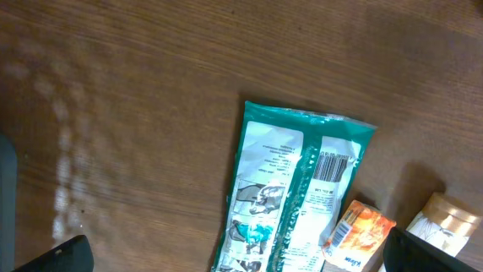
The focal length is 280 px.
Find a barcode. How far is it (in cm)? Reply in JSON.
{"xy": [331, 165], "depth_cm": 29.0}
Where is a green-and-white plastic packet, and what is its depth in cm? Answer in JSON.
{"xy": [301, 147], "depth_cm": 28.1}
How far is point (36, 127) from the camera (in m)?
0.283
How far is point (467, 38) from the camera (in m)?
0.279
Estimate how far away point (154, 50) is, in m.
0.269
